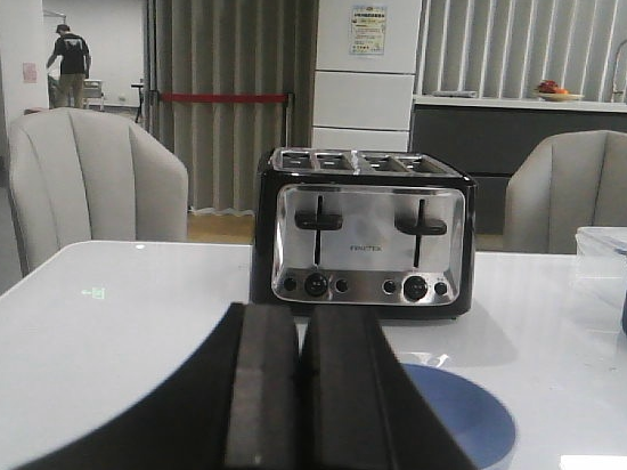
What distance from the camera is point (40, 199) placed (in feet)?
4.40

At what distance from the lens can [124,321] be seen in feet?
2.09

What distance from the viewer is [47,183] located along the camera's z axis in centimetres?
137.7

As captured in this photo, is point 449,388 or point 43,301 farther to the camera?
point 43,301

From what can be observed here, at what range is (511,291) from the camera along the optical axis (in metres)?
0.79

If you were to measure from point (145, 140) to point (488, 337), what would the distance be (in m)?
1.23

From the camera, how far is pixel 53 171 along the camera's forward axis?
54.95 inches

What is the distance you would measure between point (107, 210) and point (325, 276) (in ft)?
3.49

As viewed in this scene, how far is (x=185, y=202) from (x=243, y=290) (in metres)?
0.92

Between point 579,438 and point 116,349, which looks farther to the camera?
point 116,349

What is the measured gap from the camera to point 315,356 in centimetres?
9.7

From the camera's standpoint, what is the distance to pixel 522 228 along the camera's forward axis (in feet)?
5.67

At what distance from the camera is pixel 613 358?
2.001 ft

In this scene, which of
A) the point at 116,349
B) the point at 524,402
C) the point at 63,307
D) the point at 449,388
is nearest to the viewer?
the point at 449,388

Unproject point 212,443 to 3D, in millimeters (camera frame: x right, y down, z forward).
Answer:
(-13, 27, 72)

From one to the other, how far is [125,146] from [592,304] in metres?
1.25

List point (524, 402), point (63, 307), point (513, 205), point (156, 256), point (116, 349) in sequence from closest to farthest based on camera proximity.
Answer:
1. point (524, 402)
2. point (116, 349)
3. point (63, 307)
4. point (156, 256)
5. point (513, 205)

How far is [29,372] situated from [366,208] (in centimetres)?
37.4

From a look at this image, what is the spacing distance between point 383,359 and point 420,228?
54.9 cm

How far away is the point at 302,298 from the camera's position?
0.64 m

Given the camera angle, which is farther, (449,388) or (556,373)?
(556,373)

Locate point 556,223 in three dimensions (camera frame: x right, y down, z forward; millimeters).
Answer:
(756, -38, 1764)

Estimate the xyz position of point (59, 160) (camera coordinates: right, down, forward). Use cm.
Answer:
(-64.9, -19.1, 142.1)
